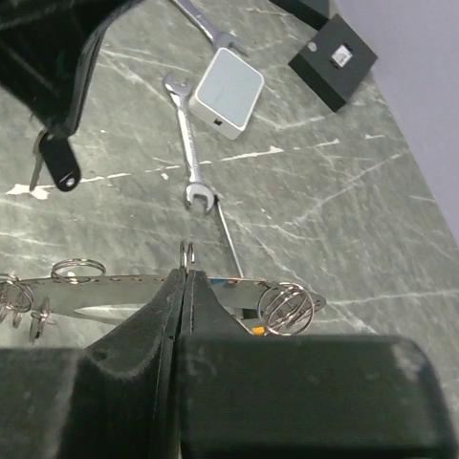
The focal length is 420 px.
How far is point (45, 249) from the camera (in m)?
0.351
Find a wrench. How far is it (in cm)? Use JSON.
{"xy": [179, 91], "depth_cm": 47.7}
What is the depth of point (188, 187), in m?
0.436
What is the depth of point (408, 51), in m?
0.649
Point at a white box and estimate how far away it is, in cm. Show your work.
Pixel: (224, 98)
Opposite edges: (202, 78), (253, 108)
Apparent size = sqrt((253 - 202)^2 + (108 - 78)^2) = 59 px
Actual size ≈ 7.0 cm
Distance from the camera = focal length * actual size / apparent size = 420 * 7.0 / 59 = 49.8 cm
